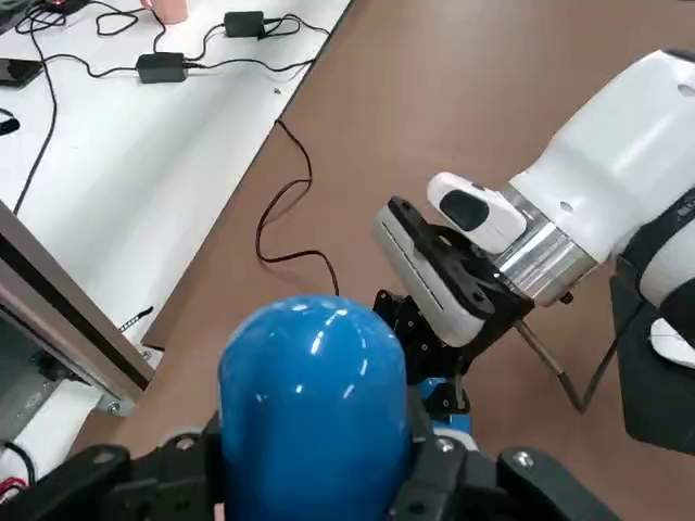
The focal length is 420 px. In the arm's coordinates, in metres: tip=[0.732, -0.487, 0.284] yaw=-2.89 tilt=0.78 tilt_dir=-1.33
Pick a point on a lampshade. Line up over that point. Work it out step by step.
Lampshade: pixel (308, 401)
Spot straight below the gripper: (327, 403)
Offset right in the image: about -0.001 m
Offset up in the image: about -0.020 m
Image right, in the arm's axes = (cos(yaw), sin(yaw)) = (cos(-2.89), sin(-2.89)) = (-0.969, -0.249)
Image up, in the arm's axes = (-sin(yaw), cos(yaw)) = (0.249, -0.969)
Move = offset right * image right + offset up * image up = -0.001 * (-0.969, -0.249) + (-0.020) * (0.249, -0.969) = (-0.004, 0.020) m
New position = tip + move = (0.732, -0.487) + (-0.004, 0.020) = (0.728, -0.467) m
Length of the move = sqrt((-0.004)^2 + 0.020^2) = 0.02040 m
Lined up already (within 0.02 m)? 0.02040 >= 0.02, so no
